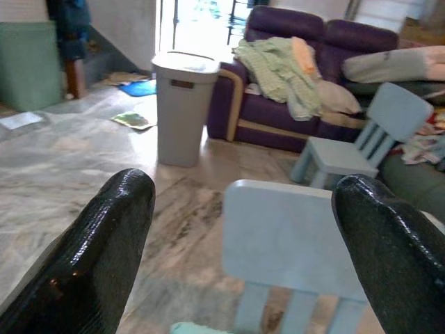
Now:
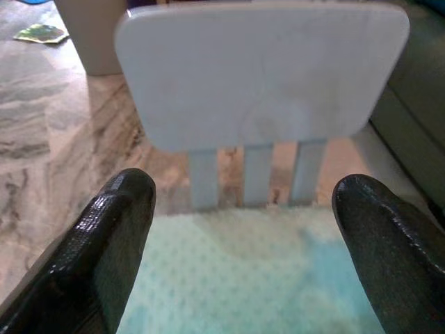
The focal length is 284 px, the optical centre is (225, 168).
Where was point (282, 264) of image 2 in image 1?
out of view
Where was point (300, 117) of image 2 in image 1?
[346, 278]
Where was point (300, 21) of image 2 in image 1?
hidden
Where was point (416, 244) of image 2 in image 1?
on the gripper
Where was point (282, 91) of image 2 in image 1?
[336, 256]
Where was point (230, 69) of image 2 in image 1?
[300, 232]
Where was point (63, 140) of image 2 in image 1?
hidden
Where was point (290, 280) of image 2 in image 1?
out of view
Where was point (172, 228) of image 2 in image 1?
out of view
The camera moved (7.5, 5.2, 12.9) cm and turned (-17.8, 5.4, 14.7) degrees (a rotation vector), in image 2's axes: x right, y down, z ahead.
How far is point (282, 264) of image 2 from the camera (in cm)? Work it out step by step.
Same point in image 1: out of view, so can't triangulate
Depth ≈ 40.2 cm
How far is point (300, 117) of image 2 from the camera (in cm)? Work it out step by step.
Same point in image 1: (346, 278)
Lens distortion: small
Corrected for the turn = (346, 278) rotated by (17.8, -5.4, -14.7) degrees = (321, 156)
Shift in y = 156 - 117 = 39 px
Pixels from centre = 156 - 168 = -12 px
Depth = (focal length × move down - pixels from centre × move ahead) / shift = (284 × 5.2 - (-12) × 12.9) / 39 = (1476.8 - (-154.8)) / 39 = 1631.6 / 39 = 41.8 cm
